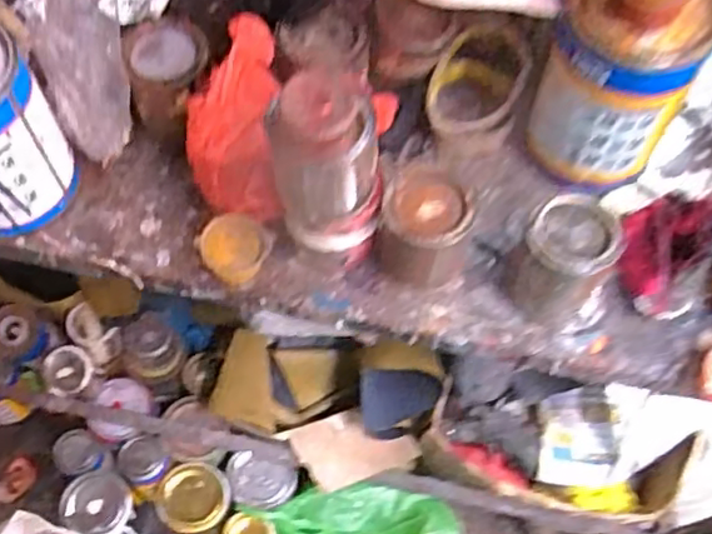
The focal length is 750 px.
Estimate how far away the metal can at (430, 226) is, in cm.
56.8
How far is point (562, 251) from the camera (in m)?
0.526
